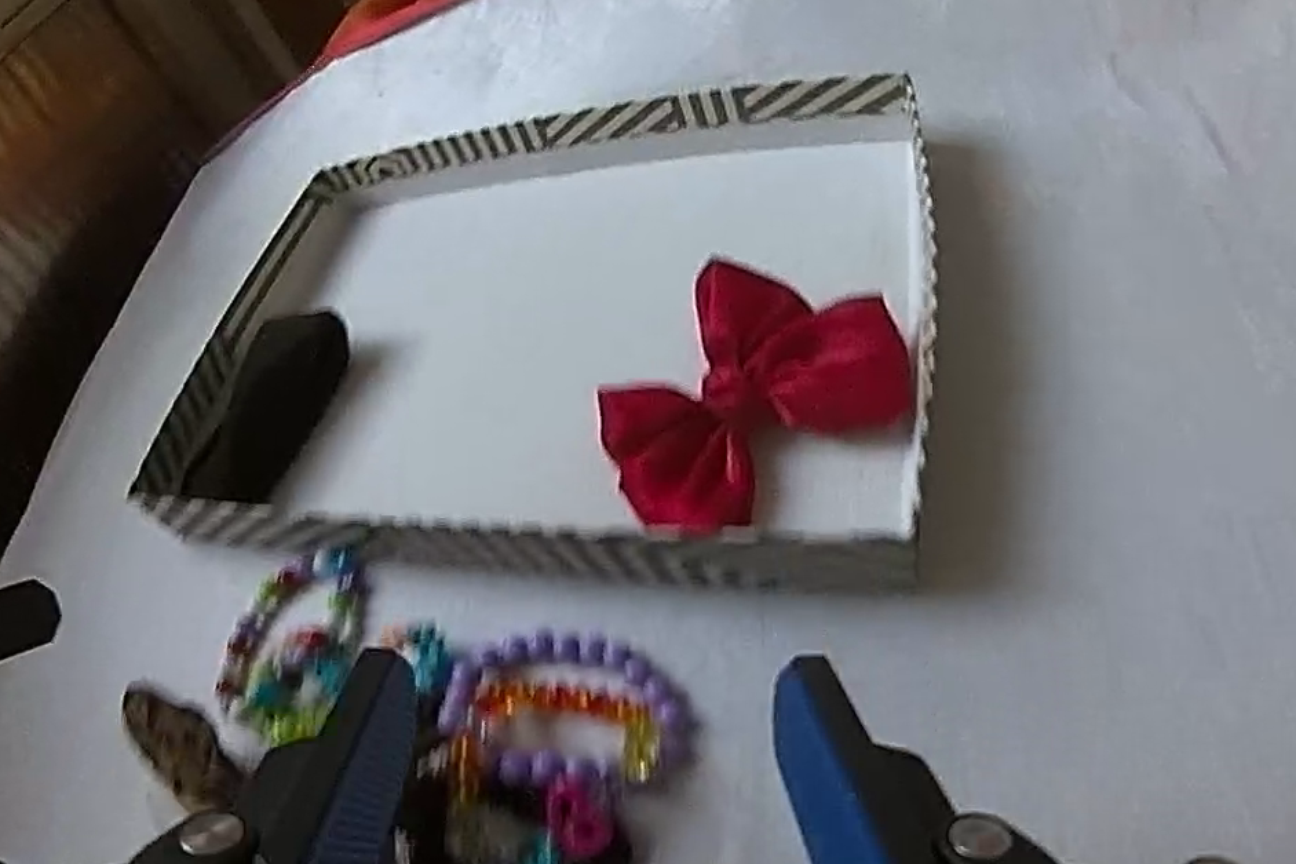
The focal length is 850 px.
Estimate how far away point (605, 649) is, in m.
0.256
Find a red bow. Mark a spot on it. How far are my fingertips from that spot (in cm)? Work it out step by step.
Where the fingertips would meet: at (592, 685), depth ≈ 12.9 cm
Red bow: at (803, 367), depth ≈ 27.0 cm
Forward = object depth - fingertip depth = 27.0 - 12.9 = 14.1 cm
Right of the fingertips ≈ 7.0 cm
Down from the fingertips ≈ -6.5 cm
Straight-line distance = √(forward² + right² + down²) = √(14.1² + 7.0² + (-6.5)²) = 17.0 cm
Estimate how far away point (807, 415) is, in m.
0.269
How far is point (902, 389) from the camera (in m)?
0.258
